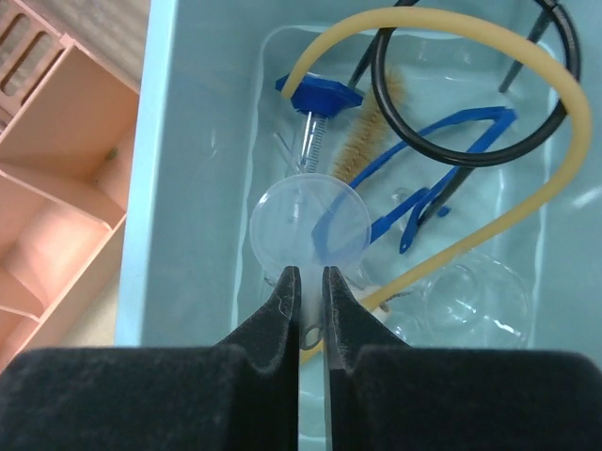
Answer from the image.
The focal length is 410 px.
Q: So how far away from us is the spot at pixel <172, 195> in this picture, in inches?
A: 6.7 in.
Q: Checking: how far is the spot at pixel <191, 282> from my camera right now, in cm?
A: I'd estimate 19.6 cm.
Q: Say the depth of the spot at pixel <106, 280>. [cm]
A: It's 30.9 cm away.
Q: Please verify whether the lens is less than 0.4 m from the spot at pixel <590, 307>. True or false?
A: True.
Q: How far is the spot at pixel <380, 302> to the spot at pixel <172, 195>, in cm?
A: It comes to 13.7 cm.
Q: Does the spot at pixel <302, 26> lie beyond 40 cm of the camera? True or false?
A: False.
